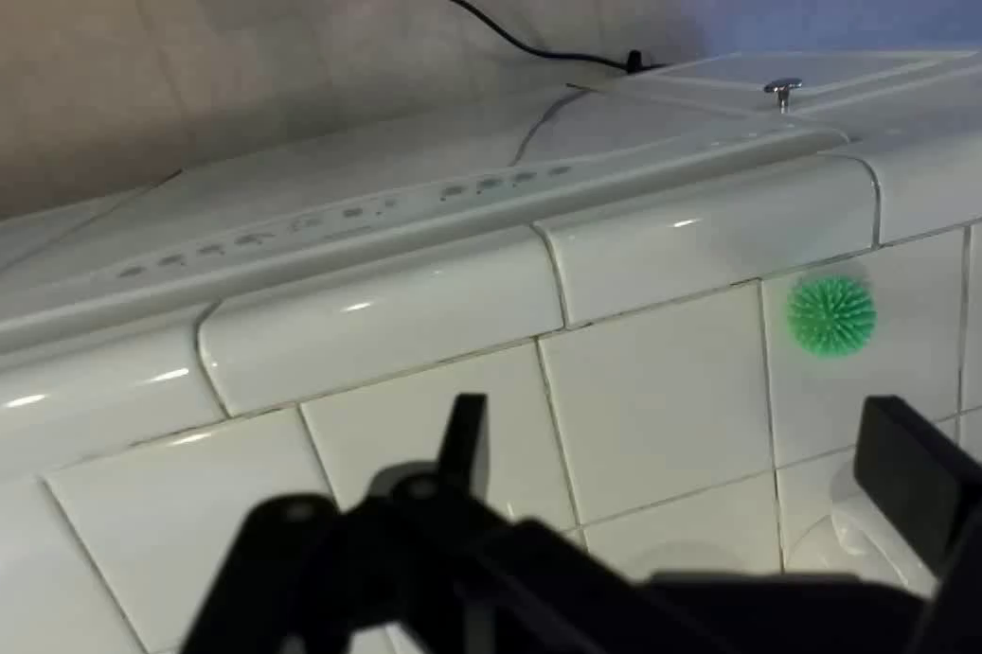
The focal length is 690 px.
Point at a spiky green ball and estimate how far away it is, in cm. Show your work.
Pixel: (831, 315)
Endpoints: (831, 276), (831, 356)
Apparent size = 356 − 276 = 80 px
Real size ≈ 3.7 cm
Depth = focal length × real size / apparent size = 690 × 3.7 / 80 = 31.9 cm
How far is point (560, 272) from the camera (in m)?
0.312
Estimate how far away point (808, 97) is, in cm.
51.9
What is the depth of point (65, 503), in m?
0.308
